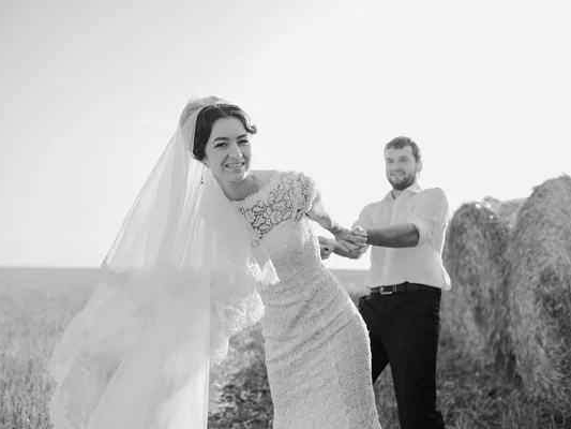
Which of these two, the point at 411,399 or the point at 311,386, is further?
the point at 411,399

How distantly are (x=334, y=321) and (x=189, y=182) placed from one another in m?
0.92

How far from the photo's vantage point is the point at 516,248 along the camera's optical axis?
5.80m

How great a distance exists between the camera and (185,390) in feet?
8.50

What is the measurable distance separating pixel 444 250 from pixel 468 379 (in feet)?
4.80

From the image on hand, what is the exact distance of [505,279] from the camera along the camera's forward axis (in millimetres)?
6027

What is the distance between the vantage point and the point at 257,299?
2716mm

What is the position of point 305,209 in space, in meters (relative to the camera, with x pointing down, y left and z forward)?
(-0.02, -0.09, 2.80)

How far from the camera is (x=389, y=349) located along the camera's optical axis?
373cm

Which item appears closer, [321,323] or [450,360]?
[321,323]

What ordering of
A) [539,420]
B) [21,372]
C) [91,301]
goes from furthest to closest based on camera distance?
[21,372] → [539,420] → [91,301]

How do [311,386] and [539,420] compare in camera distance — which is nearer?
[311,386]

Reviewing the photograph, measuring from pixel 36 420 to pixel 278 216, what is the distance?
2.89 m

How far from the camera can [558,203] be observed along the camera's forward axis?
5.14 m

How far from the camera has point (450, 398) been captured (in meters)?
5.53

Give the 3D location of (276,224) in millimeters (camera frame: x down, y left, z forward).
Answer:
(46, 39, 2792)

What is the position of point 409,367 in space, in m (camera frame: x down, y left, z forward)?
(0.89, -0.73, 3.60)

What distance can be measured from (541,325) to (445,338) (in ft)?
6.53

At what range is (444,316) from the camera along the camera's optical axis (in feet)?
23.5

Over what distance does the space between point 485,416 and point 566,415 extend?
646mm

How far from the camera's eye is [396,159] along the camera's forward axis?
412cm

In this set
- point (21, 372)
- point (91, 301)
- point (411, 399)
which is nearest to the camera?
point (91, 301)

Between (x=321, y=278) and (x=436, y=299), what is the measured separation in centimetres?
127
